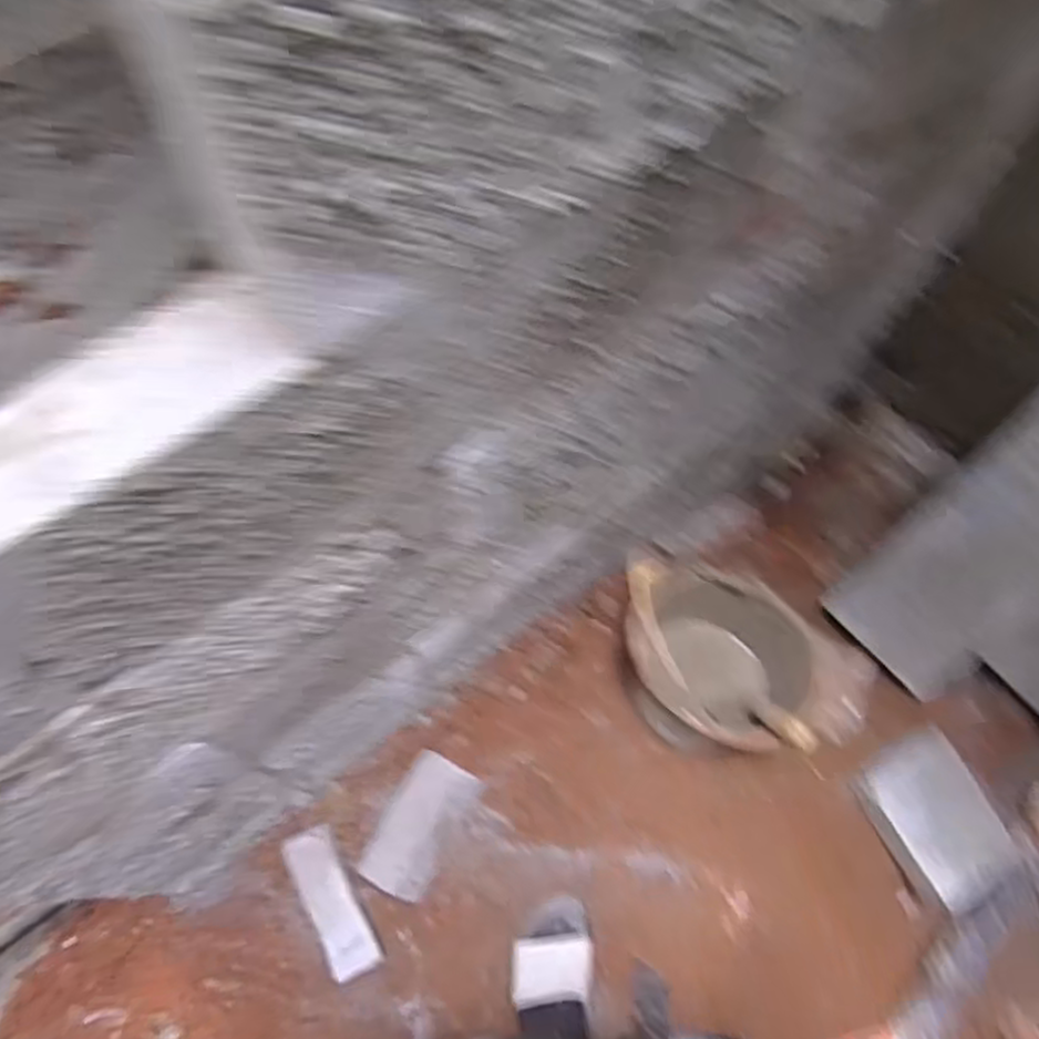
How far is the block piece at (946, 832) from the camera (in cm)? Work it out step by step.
Edge pixels: (886, 748), (983, 893)
True size ≈ 26.8 cm
Size in pixels = sqrt((983 - 886)^2 + (893 - 748)^2) = 174 px
Focal length ≈ 810 px
Distance = focal length * true size / size in pixels = 810 * 26.8 / 174 = 124.8 cm
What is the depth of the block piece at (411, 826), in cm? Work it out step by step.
Edge pixels: (453, 763), (382, 891)
True size ≈ 21.8 cm
Size in pixels = sqrt((453 - 382)^2 + (891 - 763)^2) = 146 px
Distance = focal length * true size / size in pixels = 810 * 21.8 / 146 = 120.9 cm
